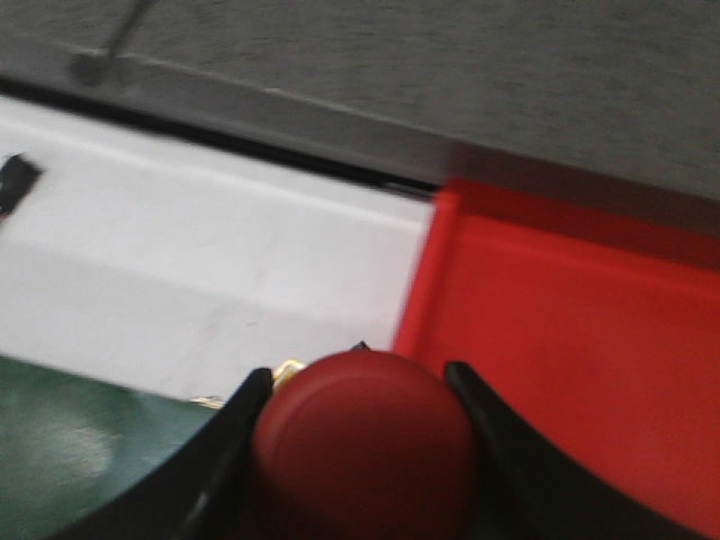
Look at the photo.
Range to the red tray at (563,339) (millimeters)? Answer in JSON.
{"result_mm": 362}
Range to the point at (180,212) (millimeters)? Answer in JSON.
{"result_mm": 394}
Range to the red button at (360,444) (millimeters)? Answer in JSON.
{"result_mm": 82}
Range to the point at (54,453) (millimeters)? Answer in JSON.
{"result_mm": 271}
Range to the point at (17,42) (millimeters)? Answer in JSON.
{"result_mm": 344}
Range to the point at (665,162) (millimeters)? Answer in JSON.
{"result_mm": 307}
